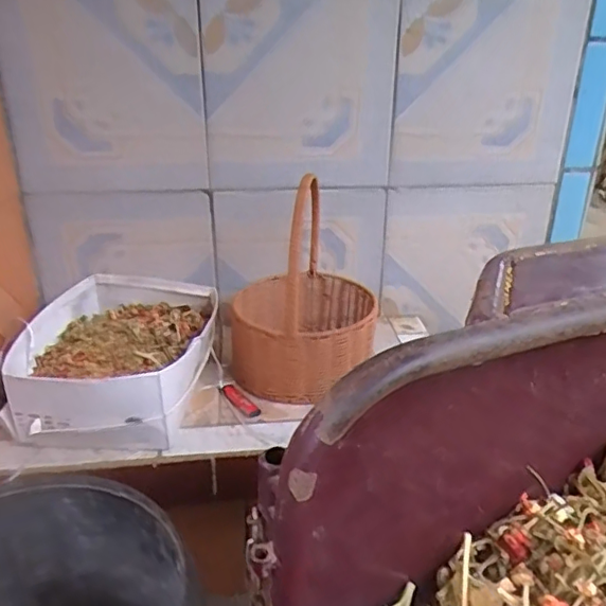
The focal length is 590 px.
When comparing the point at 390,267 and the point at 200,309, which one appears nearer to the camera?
the point at 200,309

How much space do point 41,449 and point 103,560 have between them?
19.0cm

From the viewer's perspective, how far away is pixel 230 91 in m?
0.93

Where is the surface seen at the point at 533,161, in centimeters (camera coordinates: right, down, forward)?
(39.0, -23.9, 100.3)

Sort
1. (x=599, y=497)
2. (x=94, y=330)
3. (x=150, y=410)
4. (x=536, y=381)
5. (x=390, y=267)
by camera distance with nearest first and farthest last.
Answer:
(x=536, y=381) < (x=599, y=497) < (x=150, y=410) < (x=94, y=330) < (x=390, y=267)

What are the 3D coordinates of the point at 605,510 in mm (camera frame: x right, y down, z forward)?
(204, 140, 399)

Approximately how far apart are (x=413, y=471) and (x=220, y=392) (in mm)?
564

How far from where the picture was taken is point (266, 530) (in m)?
0.32

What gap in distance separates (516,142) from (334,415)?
0.86 m

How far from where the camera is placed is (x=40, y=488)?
0.60 meters

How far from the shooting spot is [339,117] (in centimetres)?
93.5

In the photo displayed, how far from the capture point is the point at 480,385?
1.112 feet

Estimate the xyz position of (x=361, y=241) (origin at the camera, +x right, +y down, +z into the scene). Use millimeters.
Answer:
(105, -111, 1057)

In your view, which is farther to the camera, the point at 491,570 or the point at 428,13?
the point at 428,13

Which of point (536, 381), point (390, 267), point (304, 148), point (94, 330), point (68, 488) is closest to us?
point (536, 381)

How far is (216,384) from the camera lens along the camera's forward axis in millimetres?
897

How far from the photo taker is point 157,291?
38.89 inches

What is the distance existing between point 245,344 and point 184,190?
32.6 centimetres

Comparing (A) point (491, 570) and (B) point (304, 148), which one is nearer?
(A) point (491, 570)

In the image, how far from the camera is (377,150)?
0.97 metres

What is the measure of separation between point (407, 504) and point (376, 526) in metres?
0.02

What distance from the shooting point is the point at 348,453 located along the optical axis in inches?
12.30

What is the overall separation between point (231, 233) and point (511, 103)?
1.668ft
